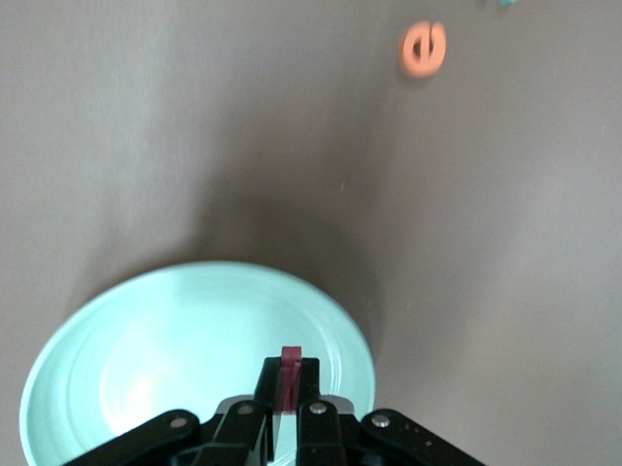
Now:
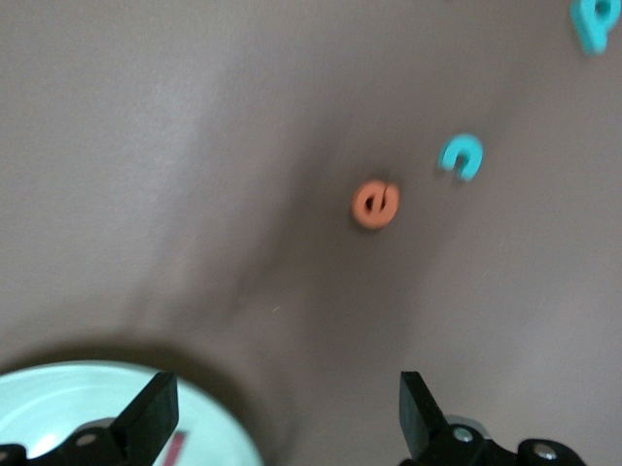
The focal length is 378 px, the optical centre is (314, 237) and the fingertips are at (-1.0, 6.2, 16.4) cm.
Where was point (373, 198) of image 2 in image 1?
[420, 42]
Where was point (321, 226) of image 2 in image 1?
[372, 87]
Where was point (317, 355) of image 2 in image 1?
[393, 225]
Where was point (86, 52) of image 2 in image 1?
out of view
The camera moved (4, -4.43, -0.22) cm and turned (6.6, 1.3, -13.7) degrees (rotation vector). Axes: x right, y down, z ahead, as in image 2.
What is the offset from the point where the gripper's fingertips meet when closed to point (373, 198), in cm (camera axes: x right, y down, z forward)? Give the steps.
In image 1: (420, 42)
Lens distortion: small
Corrected for the turn = (420, 42) rotated by (-6.6, -1.3, 13.7) degrees = (442, 122)
Disparity in y = 122 - 198 = -76 px
Pixels from centre = 122 - 237 = -115 px
Depth = (focal length * move down - pixels from centre * move ahead) / disparity = (378 * (-4.43) - (-115) * (-0.22)) / (-76) = (-1674.54 - 25.3) / (-76) = -1699.84 / (-76) = 22.4 cm
Right of the camera = (x - centre x) * depth / focal length = (373 - 314) * 22.4 / 378 = 3.5 cm
Down from the camera = (y - centre y) * depth / focal length = (198 - 237) * 22.4 / 378 = -2.3 cm
From the fingertips = (right, down, depth) - fingertips = (3.5, -2.3, 22.4) - (-1.0, 6.2, 16.4) = (4.5, -8.5, 6.0) cm
Is that point where the fingertips would close? no
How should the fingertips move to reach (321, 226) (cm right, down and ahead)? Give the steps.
In image 1: (372, 87)
Lens distortion: small
Corrected for the turn = (372, 87) rotated by (-6.6, -1.3, 13.7) degrees = (389, 152)
Disparity in y = 152 - 226 = -74 px
Pixels from centre = 152 - 237 = -85 px
Depth = (focal length * move down - pixels from centre * move ahead) / disparity = (378 * (-4.43) - (-85) * (-0.22)) / (-74) = (-1674.54 - 18.7) / (-74) = -1693.24 / (-74) = 22.9 cm
Right of the camera = (x - centre x) * depth / focal length = (321 - 314) * 22.9 / 378 = 0.4 cm
Down from the camera = (y - centre y) * depth / focal length = (226 - 237) * 22.9 / 378 = -0.7 cm
From the fingertips = (right, down, depth) - fingertips = (0.4, -0.7, 22.9) - (-1.0, 6.2, 16.4) = (1.4, -6.9, 6.5) cm
Is that point where the fingertips would close? no
